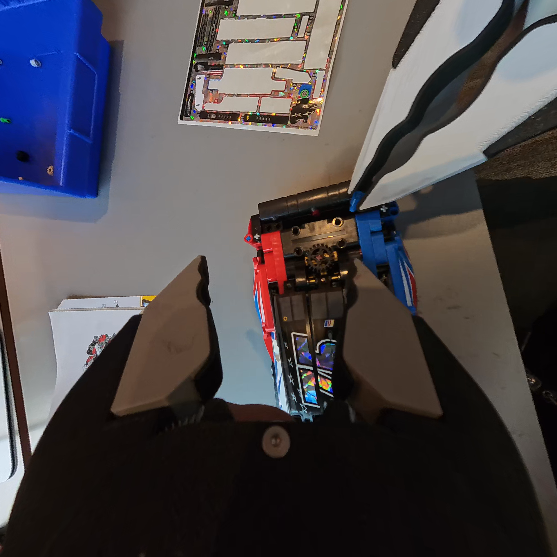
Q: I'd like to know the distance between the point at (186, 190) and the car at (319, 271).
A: Around 0.185 meters, point to point.
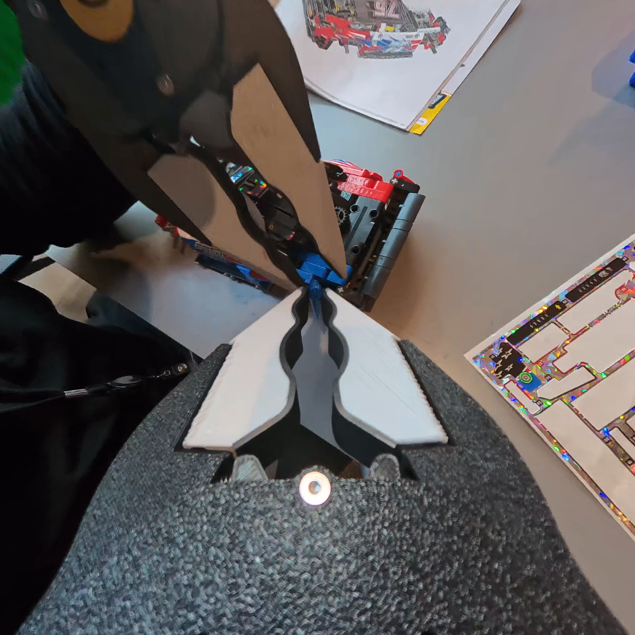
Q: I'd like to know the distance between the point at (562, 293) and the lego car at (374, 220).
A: Around 0.159 meters, point to point.
